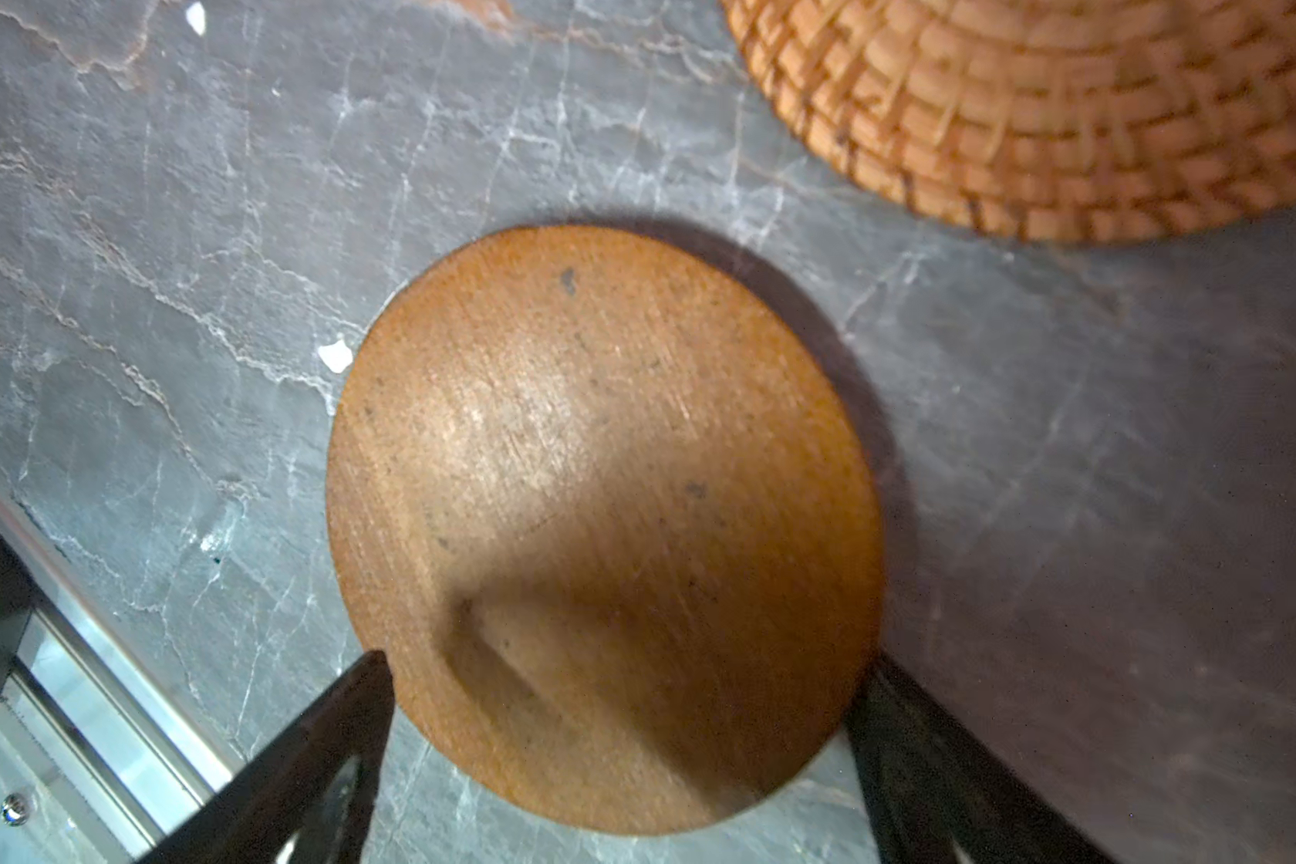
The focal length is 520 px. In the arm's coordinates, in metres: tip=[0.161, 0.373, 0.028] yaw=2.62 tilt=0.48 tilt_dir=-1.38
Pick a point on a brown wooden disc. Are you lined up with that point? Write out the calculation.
Brown wooden disc: at (602, 460)
Where the gripper would land: (608, 678)
Gap right in the picture ≈ -0.001 m
Gap up in the picture ≈ 0.038 m
Picture right, in the arm's axes = (cos(yaw), sin(yaw)) = (cos(2.62), sin(2.62)) = (-0.867, 0.498)
Picture up, in the arm's axes = (-sin(yaw), cos(yaw)) = (-0.498, -0.867)
Move = gap right × picture right + gap up × picture up = -0.001 × (-0.867, 0.498) + 0.038 × (-0.498, -0.867) = (-0.018, -0.033) m
Target = tip + move = (0.161, 0.373) + (-0.018, -0.033) = (0.143, 0.340) m
Length of the move = √((-0.018)² + (-0.033)²) = 0.038 m
Lined up (within 0.02 m)? 0.038 ≥ 0.02, so no
